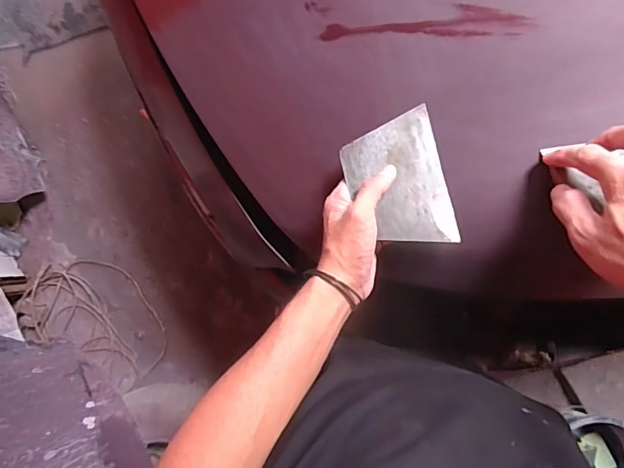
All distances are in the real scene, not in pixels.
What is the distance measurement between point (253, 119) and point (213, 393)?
31.9cm

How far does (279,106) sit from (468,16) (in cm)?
22.0

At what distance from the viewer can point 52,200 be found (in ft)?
4.304

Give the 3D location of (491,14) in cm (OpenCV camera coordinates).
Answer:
(17.9, -22.1, 44.7)

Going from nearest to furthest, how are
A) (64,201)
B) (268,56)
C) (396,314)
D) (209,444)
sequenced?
(209,444) < (268,56) < (396,314) < (64,201)

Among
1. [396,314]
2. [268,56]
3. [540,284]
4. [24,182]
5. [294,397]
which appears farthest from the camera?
[24,182]

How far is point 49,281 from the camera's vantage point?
4.179ft

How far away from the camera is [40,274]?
126.9cm

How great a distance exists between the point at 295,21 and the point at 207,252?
958mm

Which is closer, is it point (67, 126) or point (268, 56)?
point (268, 56)

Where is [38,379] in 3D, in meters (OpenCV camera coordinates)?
(-0.649, 0.344, 1.017)

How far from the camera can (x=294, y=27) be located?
49.7 cm

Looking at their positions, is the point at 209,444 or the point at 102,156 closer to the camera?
the point at 209,444

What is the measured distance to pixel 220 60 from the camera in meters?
0.529

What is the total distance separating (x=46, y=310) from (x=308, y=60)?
1164mm

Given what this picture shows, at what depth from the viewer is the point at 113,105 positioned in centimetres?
131.7

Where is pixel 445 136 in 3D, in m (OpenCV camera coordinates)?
(0.139, -0.103, 0.472)

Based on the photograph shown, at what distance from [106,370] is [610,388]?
4.579ft

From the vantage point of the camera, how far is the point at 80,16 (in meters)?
1.260

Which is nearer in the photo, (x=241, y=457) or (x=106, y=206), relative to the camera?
(x=241, y=457)

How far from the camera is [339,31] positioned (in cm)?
48.5

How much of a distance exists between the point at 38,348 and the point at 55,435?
205 mm

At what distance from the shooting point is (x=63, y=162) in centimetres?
130.6
